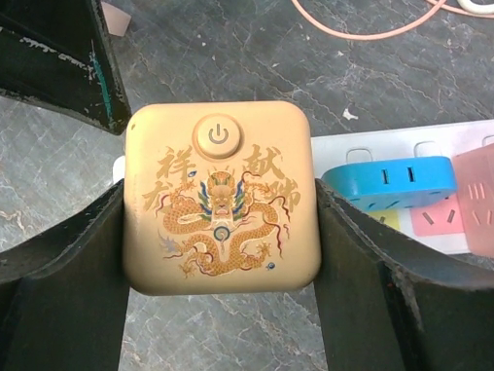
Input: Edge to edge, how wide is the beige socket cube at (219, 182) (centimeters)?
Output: Roughly 5.4 cm
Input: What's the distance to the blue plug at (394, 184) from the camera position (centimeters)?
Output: Roughly 19.9 cm
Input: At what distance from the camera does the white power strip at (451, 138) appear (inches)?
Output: Roughly 10.1 in
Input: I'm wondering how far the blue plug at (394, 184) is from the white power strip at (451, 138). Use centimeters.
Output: Roughly 8.6 cm
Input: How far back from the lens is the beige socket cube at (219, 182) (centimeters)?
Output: Roughly 11.9 cm
